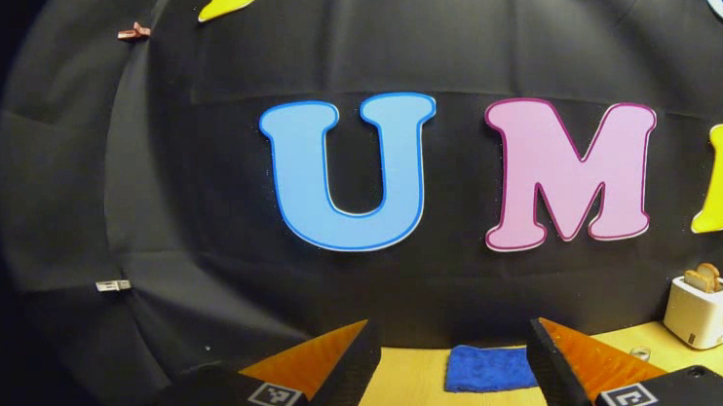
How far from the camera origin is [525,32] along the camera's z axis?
0.427 meters

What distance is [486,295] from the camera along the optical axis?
0.565 meters

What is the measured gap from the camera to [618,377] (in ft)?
0.195

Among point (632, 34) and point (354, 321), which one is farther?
point (354, 321)

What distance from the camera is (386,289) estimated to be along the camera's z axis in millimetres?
614

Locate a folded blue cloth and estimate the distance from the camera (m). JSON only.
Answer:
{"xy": [490, 368], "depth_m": 0.535}

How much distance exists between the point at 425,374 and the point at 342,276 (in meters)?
0.312

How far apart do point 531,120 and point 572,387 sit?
0.503m

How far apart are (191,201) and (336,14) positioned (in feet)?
1.817

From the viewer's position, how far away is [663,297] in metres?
0.447

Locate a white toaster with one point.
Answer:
(703, 310)

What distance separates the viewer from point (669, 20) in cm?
28.6

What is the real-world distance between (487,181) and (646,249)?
40.4cm

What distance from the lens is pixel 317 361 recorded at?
110 mm

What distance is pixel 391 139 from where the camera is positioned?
0.522m

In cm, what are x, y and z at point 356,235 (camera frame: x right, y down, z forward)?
(-1.1, 6.7, 56.9)

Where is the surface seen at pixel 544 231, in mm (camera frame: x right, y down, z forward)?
(329, 65, 492)

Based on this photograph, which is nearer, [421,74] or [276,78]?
[421,74]

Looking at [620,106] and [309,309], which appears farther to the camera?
[309,309]
